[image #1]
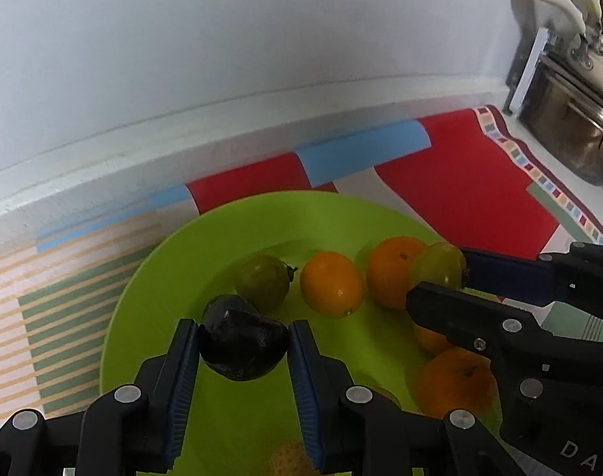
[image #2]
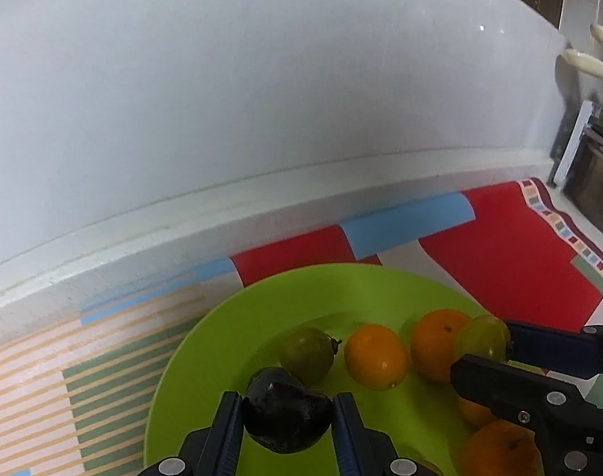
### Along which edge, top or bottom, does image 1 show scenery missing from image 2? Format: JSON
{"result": "bottom"}

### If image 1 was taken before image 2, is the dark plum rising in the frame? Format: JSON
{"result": "no"}

